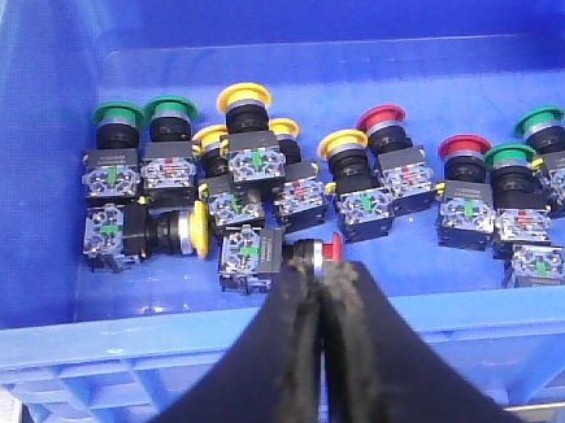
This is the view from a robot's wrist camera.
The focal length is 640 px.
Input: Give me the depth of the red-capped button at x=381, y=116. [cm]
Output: 46.2
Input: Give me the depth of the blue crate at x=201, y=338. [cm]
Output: 24.2
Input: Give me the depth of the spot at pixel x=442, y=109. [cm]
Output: 50.0
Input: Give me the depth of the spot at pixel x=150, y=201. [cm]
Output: 43.3
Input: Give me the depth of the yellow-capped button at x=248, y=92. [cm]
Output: 43.5
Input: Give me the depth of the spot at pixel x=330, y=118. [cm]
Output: 49.6
